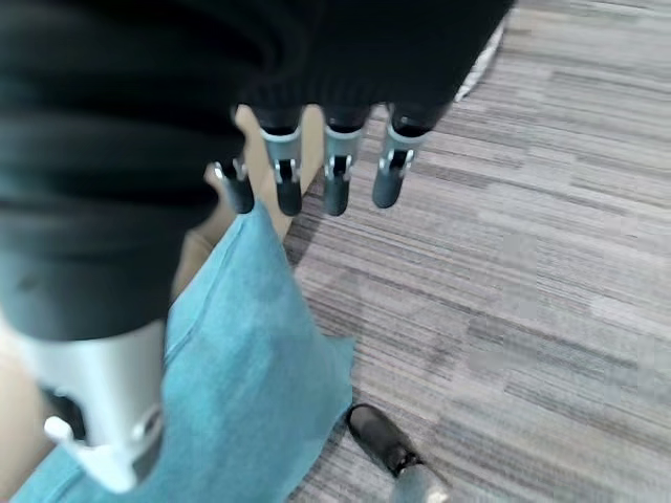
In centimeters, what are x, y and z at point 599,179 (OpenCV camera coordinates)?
(56.0, -17.6, 66.3)

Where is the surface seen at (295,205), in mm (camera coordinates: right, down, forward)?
(-14, -36, 191)

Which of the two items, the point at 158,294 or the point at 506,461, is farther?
the point at 506,461

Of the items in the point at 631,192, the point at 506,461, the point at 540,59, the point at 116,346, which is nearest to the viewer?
the point at 116,346

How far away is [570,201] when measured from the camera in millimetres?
658

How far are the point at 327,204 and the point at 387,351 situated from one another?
0.481 metres

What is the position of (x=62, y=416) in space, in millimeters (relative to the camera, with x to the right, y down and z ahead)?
(-53, 31, 68)

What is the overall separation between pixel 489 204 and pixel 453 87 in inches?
27.30

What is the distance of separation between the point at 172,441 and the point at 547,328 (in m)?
0.605

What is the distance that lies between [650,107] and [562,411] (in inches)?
26.89

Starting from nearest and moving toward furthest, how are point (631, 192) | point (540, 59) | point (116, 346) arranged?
point (116, 346) → point (631, 192) → point (540, 59)

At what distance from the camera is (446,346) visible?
602 mm

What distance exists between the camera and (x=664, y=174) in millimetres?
641

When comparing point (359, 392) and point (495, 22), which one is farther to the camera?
point (359, 392)

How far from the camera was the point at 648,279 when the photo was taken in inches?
22.78

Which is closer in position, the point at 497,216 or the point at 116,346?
the point at 116,346

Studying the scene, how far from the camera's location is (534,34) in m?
0.839

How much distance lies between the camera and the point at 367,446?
20.58 inches

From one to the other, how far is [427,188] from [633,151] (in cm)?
41.3

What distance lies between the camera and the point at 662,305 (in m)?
0.559

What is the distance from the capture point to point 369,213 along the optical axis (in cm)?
73.3

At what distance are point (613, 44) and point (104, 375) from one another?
1177mm

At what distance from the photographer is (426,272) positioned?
659 millimetres
